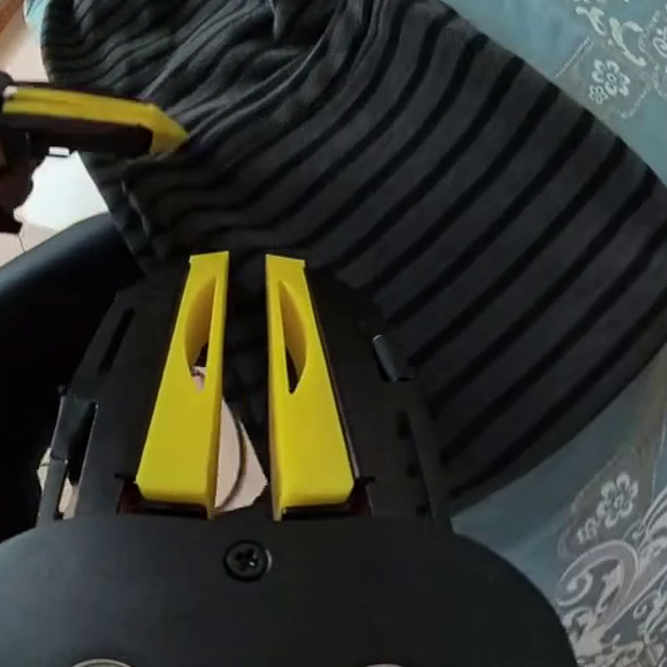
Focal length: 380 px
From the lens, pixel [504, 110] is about 24.1 cm away.
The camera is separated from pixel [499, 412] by 26.5 cm.
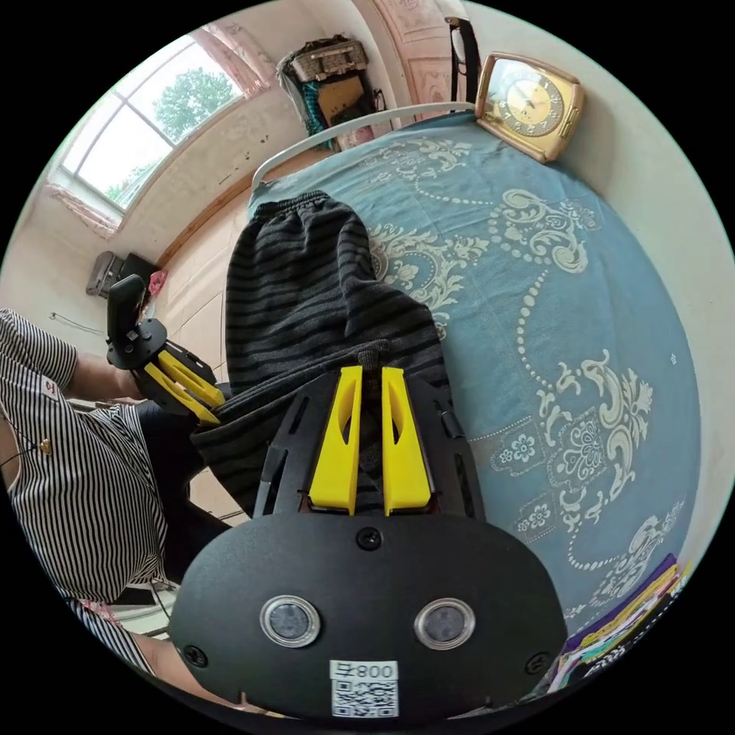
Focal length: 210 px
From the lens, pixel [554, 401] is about 27.2 cm away.
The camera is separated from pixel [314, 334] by 36.6 cm.
